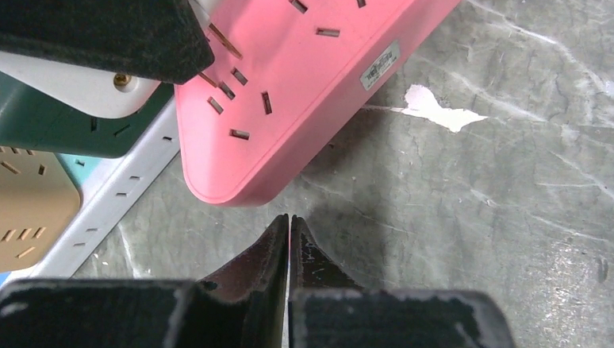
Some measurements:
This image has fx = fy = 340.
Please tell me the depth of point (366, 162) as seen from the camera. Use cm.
15.6 cm.

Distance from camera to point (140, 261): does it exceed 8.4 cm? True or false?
True.

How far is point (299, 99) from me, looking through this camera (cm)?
10.5 cm.

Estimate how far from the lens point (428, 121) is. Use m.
0.148 m.

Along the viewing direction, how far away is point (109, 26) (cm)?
7.0 cm.

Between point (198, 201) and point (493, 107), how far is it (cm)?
14.9 cm.

